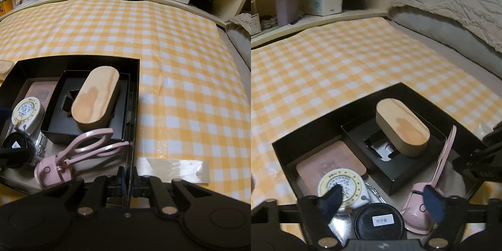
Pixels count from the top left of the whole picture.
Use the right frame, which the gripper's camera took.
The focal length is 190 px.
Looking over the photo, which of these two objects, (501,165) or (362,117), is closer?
(501,165)

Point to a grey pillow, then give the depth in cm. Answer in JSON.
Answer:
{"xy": [471, 19], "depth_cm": 45.2}

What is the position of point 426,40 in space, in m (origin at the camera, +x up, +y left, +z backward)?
(0.289, -0.165, -0.572)

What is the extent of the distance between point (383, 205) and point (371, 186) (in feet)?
0.155

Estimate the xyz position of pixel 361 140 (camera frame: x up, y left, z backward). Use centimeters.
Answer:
(-1.9, 1.9, -23.0)

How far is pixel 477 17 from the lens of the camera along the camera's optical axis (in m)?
0.438

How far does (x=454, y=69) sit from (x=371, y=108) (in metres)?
0.313

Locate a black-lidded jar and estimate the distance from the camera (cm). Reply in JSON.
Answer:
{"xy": [380, 221], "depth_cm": 15.7}

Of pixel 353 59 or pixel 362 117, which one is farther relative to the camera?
pixel 353 59

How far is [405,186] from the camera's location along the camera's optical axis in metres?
0.216

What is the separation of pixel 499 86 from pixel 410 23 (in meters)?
0.380

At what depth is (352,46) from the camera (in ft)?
1.512

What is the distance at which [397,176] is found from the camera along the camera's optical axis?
0.624 ft

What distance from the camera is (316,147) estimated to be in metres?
0.229

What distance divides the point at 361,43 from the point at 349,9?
0.357 metres

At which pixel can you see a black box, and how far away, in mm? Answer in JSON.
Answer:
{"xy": [336, 115], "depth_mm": 223}

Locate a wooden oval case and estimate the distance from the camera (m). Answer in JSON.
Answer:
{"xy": [402, 126], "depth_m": 0.218}

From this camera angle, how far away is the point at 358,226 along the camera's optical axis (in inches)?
6.08

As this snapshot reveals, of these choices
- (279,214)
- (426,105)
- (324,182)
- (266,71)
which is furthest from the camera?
(266,71)

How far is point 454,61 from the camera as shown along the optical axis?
49.2 centimetres

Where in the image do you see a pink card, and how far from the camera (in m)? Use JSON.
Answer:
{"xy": [331, 160], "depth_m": 0.228}

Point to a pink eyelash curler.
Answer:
[438, 170]

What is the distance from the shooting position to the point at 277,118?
0.922 feet
